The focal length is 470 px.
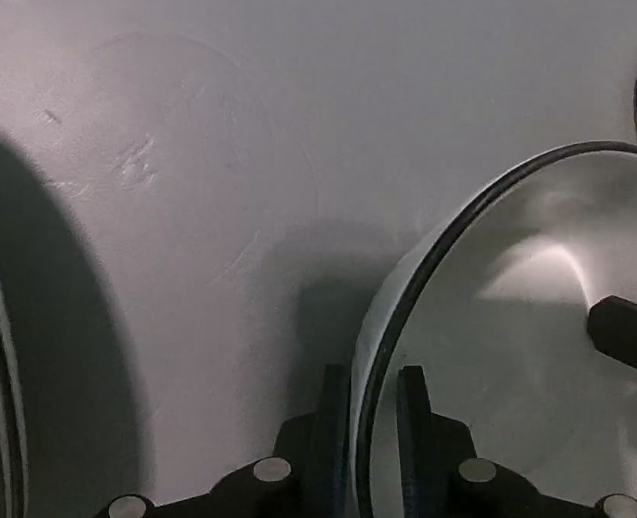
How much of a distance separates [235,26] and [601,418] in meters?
0.158

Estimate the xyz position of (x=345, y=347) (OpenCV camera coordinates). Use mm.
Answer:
(7, 24, 129)

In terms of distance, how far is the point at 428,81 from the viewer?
0.430 ft

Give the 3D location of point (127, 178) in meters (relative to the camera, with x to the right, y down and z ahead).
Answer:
(-0.052, -0.021, 0.119)

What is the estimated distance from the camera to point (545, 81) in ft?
0.451

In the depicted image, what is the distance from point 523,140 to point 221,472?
136 mm

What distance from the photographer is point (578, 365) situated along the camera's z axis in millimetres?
125

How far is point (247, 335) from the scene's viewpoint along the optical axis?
0.411 feet

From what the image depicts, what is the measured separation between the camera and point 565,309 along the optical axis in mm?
126

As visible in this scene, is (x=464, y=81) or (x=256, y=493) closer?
(x=256, y=493)

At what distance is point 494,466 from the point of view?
0.072 m

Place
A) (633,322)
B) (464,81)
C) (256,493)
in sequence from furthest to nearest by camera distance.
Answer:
(464,81)
(633,322)
(256,493)

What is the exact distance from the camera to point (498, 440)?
0.124 meters

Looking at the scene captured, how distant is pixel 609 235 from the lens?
0.341 ft

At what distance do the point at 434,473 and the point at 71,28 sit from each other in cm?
14.6

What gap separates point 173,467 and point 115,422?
21 millimetres

